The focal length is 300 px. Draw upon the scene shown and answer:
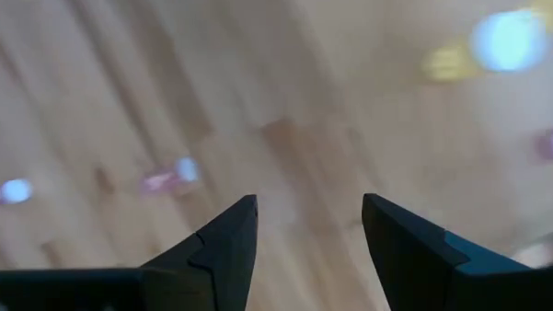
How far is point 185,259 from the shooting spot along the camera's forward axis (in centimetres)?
6.1

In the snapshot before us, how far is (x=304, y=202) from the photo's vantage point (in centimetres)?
35.5

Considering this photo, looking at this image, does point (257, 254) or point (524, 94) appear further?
point (257, 254)

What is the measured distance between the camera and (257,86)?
0.341 meters

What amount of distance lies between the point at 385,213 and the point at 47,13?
426 mm

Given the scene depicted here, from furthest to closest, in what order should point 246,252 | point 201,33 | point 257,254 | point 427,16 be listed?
point 257,254 → point 201,33 → point 427,16 → point 246,252

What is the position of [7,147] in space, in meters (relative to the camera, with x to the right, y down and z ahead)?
(-0.318, -0.009, 0.360)

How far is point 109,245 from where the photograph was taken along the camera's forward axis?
368 millimetres

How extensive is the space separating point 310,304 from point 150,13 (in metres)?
0.393

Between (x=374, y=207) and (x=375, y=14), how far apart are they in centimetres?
14.7

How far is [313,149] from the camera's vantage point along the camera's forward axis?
347 millimetres

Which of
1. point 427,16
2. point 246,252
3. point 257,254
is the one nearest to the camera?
point 246,252

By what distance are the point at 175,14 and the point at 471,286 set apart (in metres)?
0.368

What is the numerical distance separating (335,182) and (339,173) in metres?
0.012

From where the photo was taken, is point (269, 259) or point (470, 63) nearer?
point (470, 63)

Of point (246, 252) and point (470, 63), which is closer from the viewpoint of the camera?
point (246, 252)

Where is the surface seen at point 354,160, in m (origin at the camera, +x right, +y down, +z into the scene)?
(0.092, 0.006, 0.347)

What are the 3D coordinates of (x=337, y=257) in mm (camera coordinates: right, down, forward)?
(75, 125, 361)

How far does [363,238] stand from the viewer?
1.173ft

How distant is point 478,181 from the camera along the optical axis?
199mm

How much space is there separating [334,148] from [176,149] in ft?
0.608

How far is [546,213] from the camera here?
19.9 cm

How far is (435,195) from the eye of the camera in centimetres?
20.2
